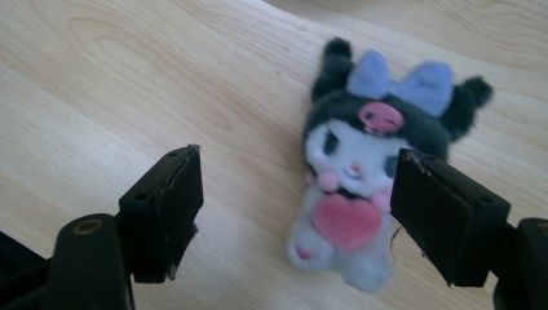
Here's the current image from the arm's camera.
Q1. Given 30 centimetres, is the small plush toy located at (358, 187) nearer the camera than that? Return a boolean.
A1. true

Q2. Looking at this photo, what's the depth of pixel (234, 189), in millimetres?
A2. It's about 180 millimetres away.

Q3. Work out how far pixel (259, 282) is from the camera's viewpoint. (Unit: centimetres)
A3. It's 18.0 centimetres away.

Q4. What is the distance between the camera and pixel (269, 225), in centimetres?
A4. Estimated at 18.0 centimetres.

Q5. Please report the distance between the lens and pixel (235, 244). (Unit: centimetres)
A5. The depth is 18.0 centimetres.

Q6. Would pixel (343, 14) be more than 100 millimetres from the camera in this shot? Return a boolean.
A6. true

